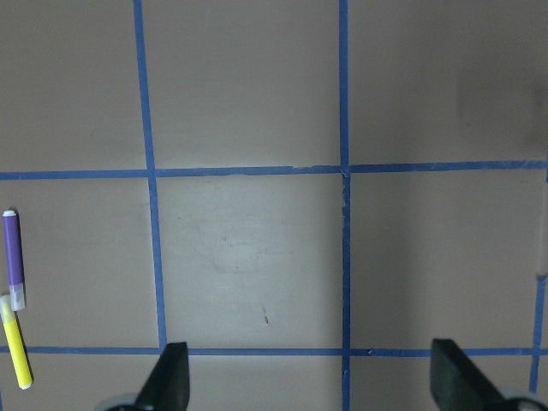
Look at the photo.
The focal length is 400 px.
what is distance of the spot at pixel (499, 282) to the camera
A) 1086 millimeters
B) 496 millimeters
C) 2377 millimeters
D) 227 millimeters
B)
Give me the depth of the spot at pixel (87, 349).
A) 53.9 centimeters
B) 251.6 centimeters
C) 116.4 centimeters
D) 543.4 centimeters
A)
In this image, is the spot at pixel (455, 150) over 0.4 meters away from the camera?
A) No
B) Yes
B)
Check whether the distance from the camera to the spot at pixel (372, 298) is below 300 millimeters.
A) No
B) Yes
A)
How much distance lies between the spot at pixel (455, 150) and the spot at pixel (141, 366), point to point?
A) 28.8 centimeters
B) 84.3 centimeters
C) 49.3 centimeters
C)
